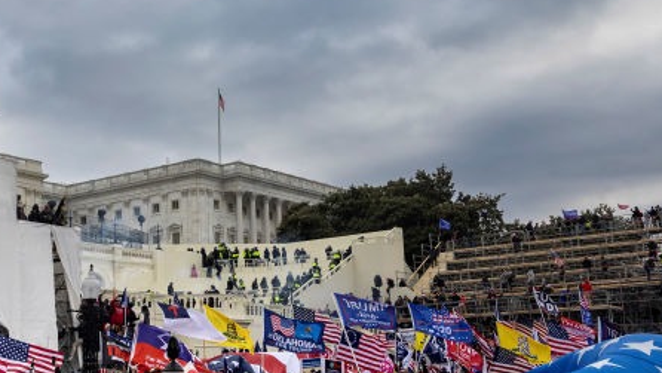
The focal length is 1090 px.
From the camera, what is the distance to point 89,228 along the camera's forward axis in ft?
200

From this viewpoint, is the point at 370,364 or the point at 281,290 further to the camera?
the point at 281,290

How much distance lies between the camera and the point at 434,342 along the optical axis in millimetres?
27959

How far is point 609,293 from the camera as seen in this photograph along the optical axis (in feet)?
141

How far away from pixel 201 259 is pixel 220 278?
3.83 metres

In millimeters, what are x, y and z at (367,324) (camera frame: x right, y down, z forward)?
(681, 2725, 22178)

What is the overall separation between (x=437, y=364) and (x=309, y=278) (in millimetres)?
26167

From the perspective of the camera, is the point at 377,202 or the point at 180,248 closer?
the point at 180,248

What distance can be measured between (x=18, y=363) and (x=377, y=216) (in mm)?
59629

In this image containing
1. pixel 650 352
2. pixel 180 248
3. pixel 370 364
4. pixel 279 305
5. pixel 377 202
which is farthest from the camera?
pixel 377 202

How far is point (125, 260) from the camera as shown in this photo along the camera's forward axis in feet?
188

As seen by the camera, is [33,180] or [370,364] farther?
[33,180]

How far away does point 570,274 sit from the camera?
45487mm

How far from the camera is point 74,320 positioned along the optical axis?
34.5 m

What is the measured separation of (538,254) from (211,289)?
15178 millimetres

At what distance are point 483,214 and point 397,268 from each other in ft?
63.0

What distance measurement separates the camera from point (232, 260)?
56972 millimetres

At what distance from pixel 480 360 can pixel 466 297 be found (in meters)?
24.4

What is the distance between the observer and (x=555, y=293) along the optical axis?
44.2 m

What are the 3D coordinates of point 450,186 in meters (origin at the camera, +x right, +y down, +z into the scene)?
(7.88, -0.07, 74.81)

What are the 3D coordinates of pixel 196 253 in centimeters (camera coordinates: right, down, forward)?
(-744, 370, 6008)

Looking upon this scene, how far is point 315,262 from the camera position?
179ft

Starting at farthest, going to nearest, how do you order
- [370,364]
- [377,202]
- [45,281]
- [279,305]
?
[377,202] → [279,305] → [45,281] → [370,364]
